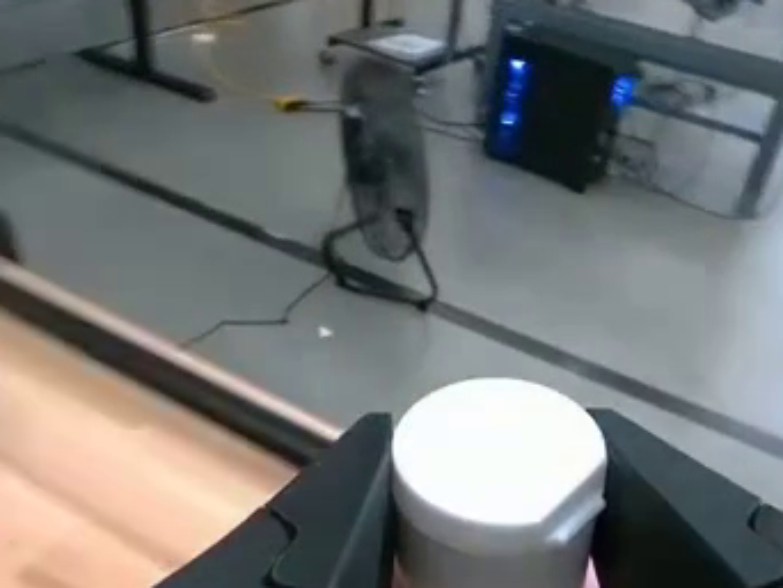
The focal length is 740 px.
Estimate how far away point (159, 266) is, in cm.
210.9
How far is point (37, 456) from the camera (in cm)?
44.8
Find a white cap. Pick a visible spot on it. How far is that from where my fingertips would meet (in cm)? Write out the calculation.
Where the fingertips would meet: at (498, 436), depth: about 10.9 cm
White cap: at (497, 481), depth: about 8.7 cm
Forward = object depth - fingertip depth = 8.7 - 10.9 = -2.2 cm
Right of the fingertips: about -0.2 cm
Down from the fingertips: about 0.1 cm
Distance = sqrt(forward^2 + right^2 + down^2) = sqrt((-2.2)^2 + (-0.2)^2 + 0.1^2) = 2.2 cm
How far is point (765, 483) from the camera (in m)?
1.681
